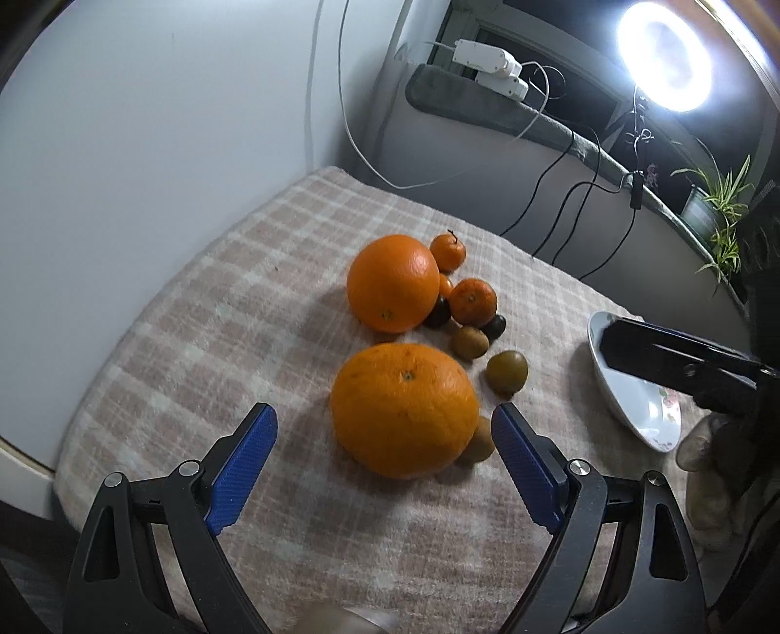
Estimate depth: the large speckled orange at pixel <404, 408>. Measure in cm.
11.8 centimeters

Tell me the width of the large speckled orange at pixel <404, 408> in the real world. Measure in cm.
6.7 centimeters

Guess how far the small brown kiwi at pixel <469, 342> is from the lens. Measure in cm.
21.0 centimeters

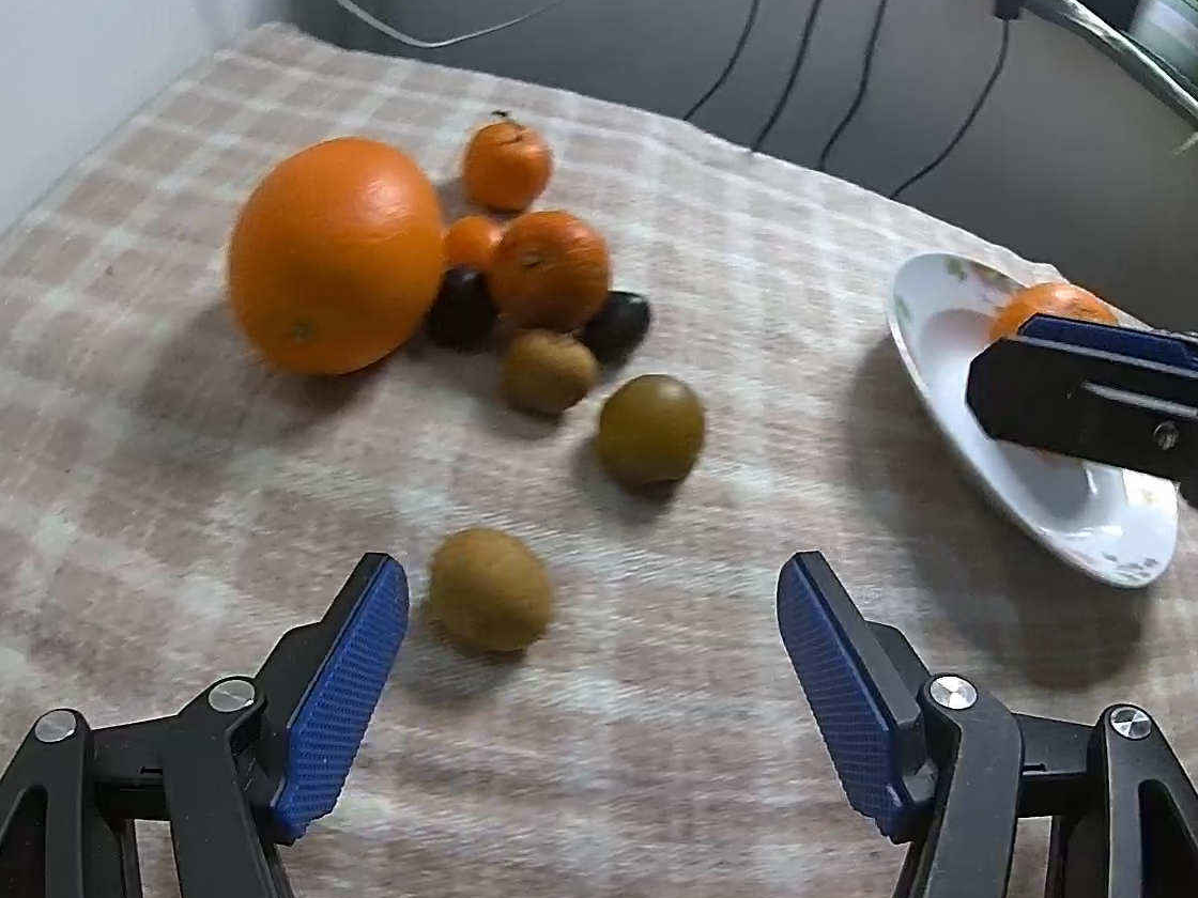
Estimate depth: the large orange at pixel <337, 237>. Measure in cm.
15.1 centimeters

Tell me the width of the small tan fruit at pixel <491, 594> in the real world. Measure in cm.
2.7 centimeters

Guess how far the small tan fruit at pixel <491, 594> is from the lens. Measure in cm.
13.1 centimeters

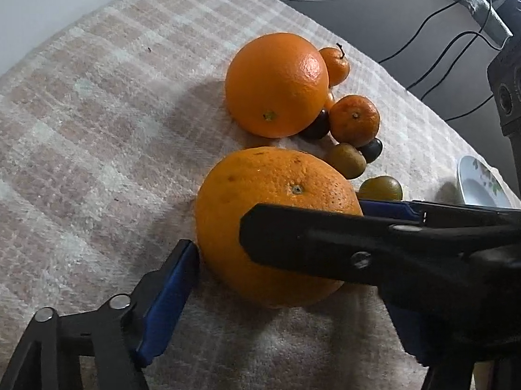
Estimate depth: the large speckled orange at pixel <277, 77>. Measure in cm.
14.7 centimeters

